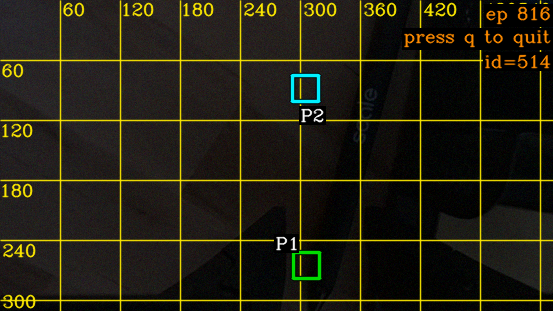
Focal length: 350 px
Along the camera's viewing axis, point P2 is 0.122 metres out.
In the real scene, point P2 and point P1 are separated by 0.065 metres, point to point.
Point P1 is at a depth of 0.127 metres.
